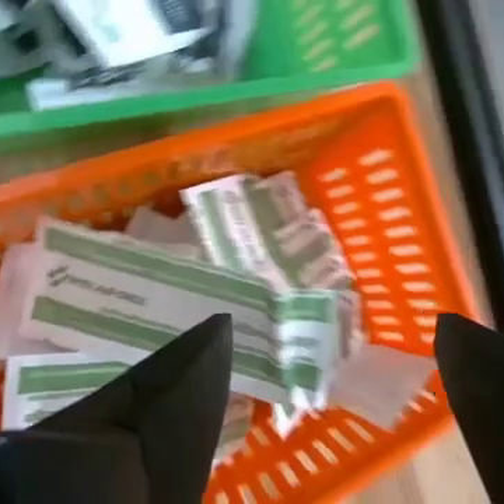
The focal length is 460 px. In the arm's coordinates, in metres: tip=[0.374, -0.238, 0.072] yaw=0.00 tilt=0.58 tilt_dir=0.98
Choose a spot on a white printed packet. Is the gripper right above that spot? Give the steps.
White printed packet: pixel (119, 296)
Where the gripper would land: (279, 322)
Offset right in the picture ~ -0.051 m
Offset up in the picture ~ 0.008 m
Picture right, in the arm's axes = (cos(yaw), sin(yaw)) = (cos(0.00), sin(0.00)) = (1.000, 0.000)
Picture up, in the arm's axes = (-sin(yaw), cos(yaw)) = (0.000, 1.000)
Move = offset right * picture right + offset up * picture up = -0.051 * (1.000, 0.000) + 0.008 * (0.000, 1.000) = (-0.051, 0.008) m
Target = tip + move = (0.374, -0.238) + (-0.051, 0.008) = (0.323, -0.230) m
Distance to move = sqrt((-0.051)**2 + 0.008**2) = 0.052 m
Lined up (within 0.02 m)? 0.052 >= 0.02, so no
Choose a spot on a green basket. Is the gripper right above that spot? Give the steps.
Green basket: pixel (328, 42)
Where the gripper would land: (279, 322)
Offset right in the picture ~ 0.018 m
Offset up in the picture ~ 0.104 m
Picture right, in the arm's axes = (cos(yaw), sin(yaw)) = (cos(0.00), sin(0.00)) = (1.000, 0.000)
Picture up, in the arm's axes = (-sin(yaw), cos(yaw)) = (0.000, 1.000)
Move = offset right * picture right + offset up * picture up = 0.018 * (1.000, 0.000) + 0.104 * (0.000, 1.000) = (0.018, 0.104) m
Target = tip + move = (0.374, -0.238) + (0.018, 0.104) = (0.392, -0.134) m
Distance to move = sqrt(0.018**2 + 0.104**2) = 0.106 m
Lined up (within 0.02 m)? 0.106 >= 0.02, so no
